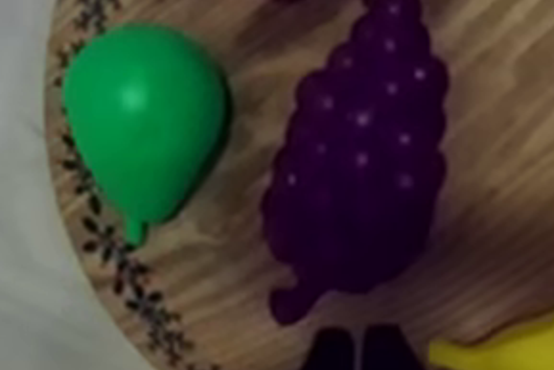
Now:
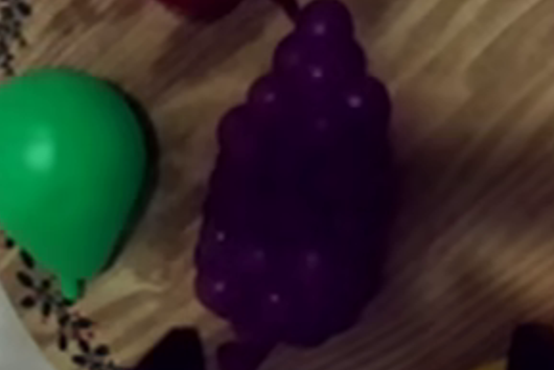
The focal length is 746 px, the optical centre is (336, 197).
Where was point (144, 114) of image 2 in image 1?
[225, 78]
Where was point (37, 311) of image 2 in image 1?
[97, 256]
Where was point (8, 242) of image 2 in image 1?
[78, 189]
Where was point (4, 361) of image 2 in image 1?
[56, 304]
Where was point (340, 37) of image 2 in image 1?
[410, 18]
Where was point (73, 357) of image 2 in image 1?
[127, 302]
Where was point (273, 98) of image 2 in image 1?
[350, 64]
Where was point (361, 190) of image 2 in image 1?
[419, 150]
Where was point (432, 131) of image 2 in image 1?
[479, 114]
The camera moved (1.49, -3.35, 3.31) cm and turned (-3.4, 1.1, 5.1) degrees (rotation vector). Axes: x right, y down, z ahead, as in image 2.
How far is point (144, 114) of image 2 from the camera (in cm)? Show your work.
Same point in image 1: (225, 78)
Lens distortion: too large to triangulate
Depth ≈ 29.2 cm
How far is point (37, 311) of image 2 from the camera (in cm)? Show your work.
Same point in image 1: (97, 256)
Lens distortion: too large to triangulate
Depth ≈ 31.3 cm
